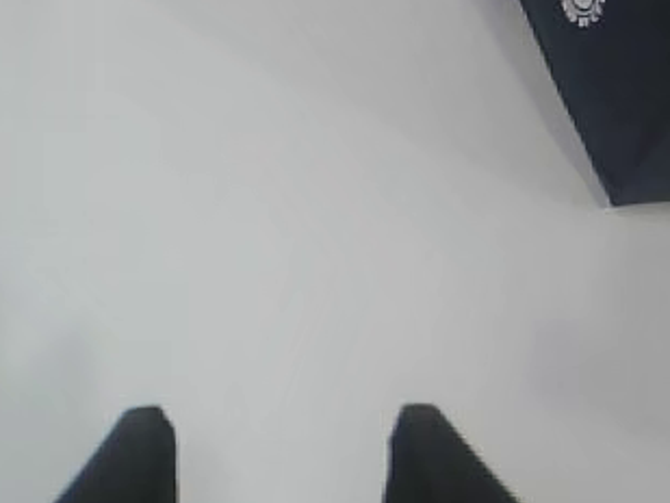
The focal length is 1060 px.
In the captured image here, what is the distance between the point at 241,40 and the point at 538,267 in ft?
0.468

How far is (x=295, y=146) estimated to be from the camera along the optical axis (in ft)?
1.188

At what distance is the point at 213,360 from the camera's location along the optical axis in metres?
0.313

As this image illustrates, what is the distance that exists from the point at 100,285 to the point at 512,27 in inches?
7.04

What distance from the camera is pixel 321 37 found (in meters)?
0.394

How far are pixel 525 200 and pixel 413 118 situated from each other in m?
0.050

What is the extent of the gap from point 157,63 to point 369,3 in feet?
0.277

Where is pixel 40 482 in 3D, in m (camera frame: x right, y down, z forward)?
(-0.081, 0.063, 0.291)

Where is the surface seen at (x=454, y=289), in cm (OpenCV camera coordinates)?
(3.6, 1.1, 32.6)

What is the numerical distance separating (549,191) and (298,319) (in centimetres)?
9.3

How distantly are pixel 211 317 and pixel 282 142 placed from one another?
2.91 inches

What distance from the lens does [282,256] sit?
33.5 centimetres

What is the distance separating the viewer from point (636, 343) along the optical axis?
315 mm

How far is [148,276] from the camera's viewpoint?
1.086 ft

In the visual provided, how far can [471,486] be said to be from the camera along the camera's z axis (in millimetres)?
99

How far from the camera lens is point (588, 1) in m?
0.330

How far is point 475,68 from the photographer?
0.383 m

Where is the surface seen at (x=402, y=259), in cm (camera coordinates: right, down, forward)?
(2.1, 0.2, 33.3)
